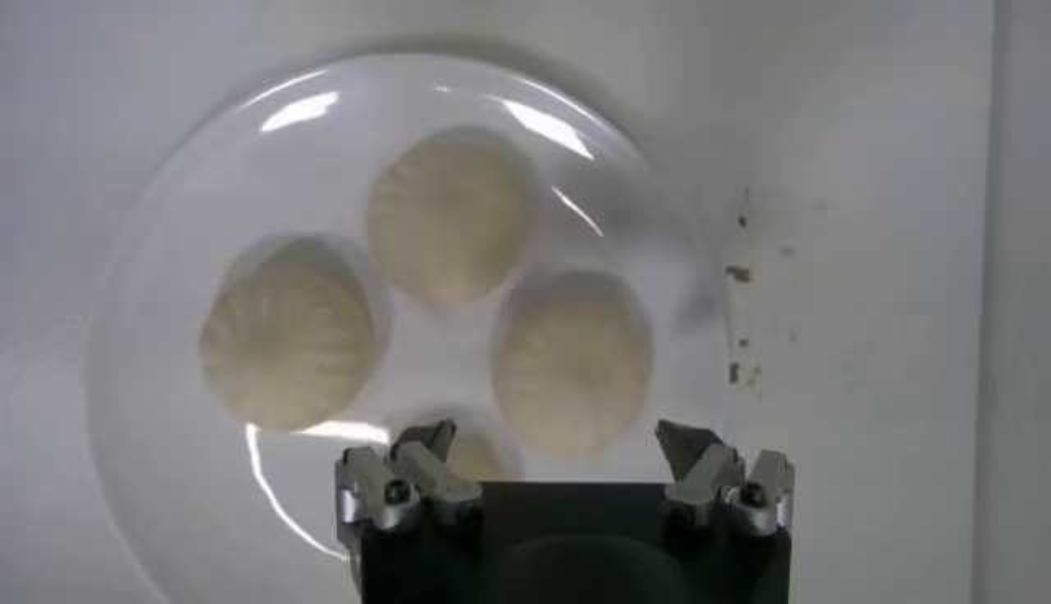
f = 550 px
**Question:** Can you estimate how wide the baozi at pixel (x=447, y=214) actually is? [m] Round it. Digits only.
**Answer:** 0.09

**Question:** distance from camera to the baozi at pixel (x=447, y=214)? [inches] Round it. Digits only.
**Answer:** 11

